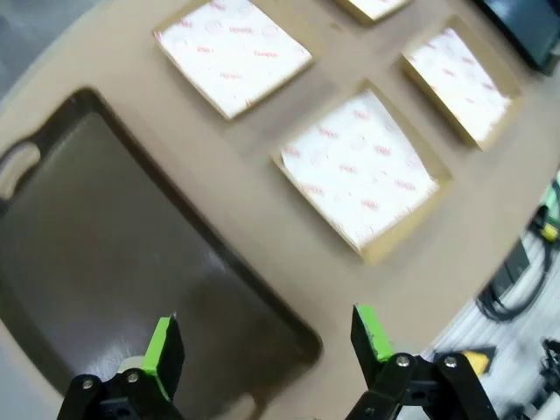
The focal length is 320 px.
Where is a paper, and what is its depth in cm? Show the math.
Location: (354, 164)
Opposite edges: (322, 120), (396, 222)
Apparent size = √((396 - 322)² + (222 - 120)²) = 126 px
Physical size ≈ 13.2 cm
Distance from the camera = focal length · physical size / apparent size = 320 · 13.2 / 126 = 33.5 cm
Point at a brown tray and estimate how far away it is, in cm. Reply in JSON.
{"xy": [108, 251], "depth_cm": 30.0}
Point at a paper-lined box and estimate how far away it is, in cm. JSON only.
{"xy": [453, 66], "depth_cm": 32.6}
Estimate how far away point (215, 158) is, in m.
0.313
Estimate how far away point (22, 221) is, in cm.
29.5
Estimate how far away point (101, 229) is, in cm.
30.0
